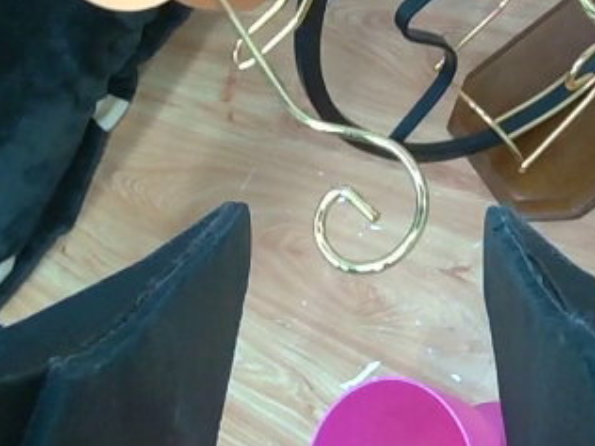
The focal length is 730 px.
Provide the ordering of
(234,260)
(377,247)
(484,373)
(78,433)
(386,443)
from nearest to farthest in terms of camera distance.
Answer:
(78,433) < (234,260) < (386,443) < (484,373) < (377,247)

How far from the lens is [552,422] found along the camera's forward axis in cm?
8.8

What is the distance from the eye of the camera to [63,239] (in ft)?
2.409

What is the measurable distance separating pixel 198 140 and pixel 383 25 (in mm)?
198

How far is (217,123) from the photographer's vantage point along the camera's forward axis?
26.35 inches

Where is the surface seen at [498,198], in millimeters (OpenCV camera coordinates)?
(141, -17, 504)

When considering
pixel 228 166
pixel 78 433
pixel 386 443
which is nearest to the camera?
pixel 78 433

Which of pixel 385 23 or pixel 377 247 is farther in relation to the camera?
pixel 385 23

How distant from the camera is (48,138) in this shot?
0.662 m

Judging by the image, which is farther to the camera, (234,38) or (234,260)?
(234,38)

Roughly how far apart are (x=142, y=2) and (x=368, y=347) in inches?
12.02

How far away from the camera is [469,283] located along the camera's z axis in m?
0.507

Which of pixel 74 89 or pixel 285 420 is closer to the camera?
pixel 285 420

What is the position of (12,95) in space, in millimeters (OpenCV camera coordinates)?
(-231, -106, 622)

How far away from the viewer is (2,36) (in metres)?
0.600

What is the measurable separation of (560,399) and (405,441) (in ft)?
1.092

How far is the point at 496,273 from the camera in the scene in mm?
132

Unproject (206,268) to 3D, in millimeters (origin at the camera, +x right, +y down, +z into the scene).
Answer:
(-14, 7, 120)

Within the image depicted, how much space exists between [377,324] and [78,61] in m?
0.337

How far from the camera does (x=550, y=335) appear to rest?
8.7 centimetres

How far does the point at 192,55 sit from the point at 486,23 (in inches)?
11.83

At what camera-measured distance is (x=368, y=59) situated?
0.599 metres

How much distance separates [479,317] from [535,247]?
1.296ft
